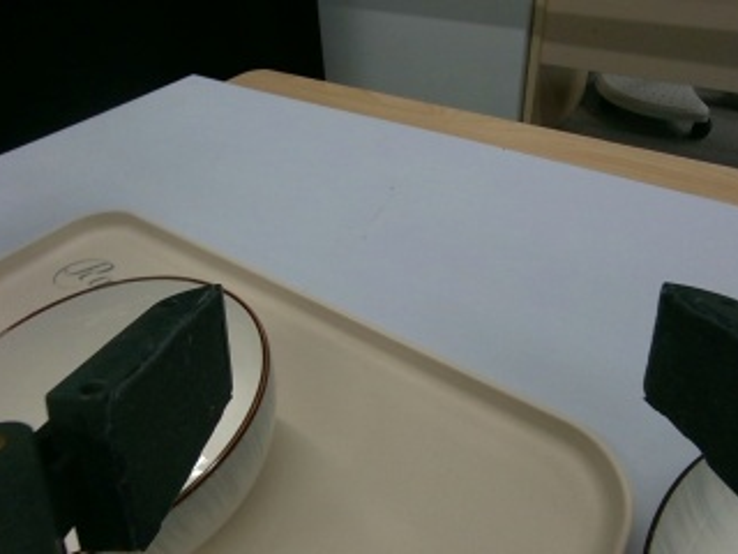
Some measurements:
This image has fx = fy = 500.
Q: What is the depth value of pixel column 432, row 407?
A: I'd say 22.7 centimetres.
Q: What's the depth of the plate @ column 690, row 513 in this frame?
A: 16.1 centimetres.
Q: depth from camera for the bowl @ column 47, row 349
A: Close to 19.7 centimetres.
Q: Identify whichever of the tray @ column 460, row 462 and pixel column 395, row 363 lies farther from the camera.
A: That would be pixel column 395, row 363.
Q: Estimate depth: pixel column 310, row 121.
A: Around 48.1 centimetres.
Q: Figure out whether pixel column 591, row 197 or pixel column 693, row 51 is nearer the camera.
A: Pixel column 591, row 197 sits closer.
